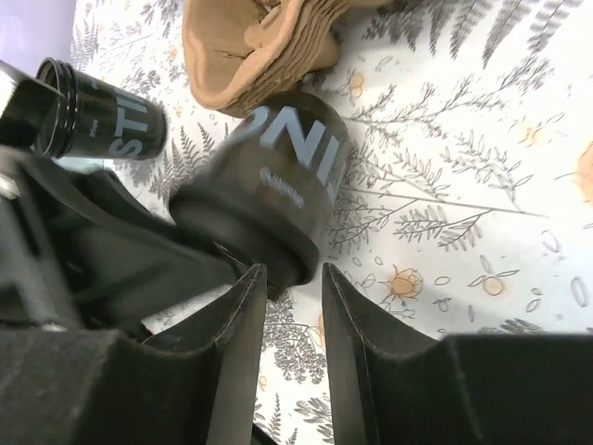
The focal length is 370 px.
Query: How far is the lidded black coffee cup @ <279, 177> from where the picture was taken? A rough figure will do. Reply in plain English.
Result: Close to 17 cm.
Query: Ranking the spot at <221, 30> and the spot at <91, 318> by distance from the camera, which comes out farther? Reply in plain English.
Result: That would be the spot at <221, 30>.
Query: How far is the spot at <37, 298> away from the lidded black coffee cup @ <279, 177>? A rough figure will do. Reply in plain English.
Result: 14 cm
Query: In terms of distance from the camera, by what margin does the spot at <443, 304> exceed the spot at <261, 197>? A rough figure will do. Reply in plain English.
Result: 4 cm.
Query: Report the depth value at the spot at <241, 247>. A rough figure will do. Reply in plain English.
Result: Close to 16 cm.
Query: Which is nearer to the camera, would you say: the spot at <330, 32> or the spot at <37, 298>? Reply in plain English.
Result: The spot at <37, 298>, by the look of it.
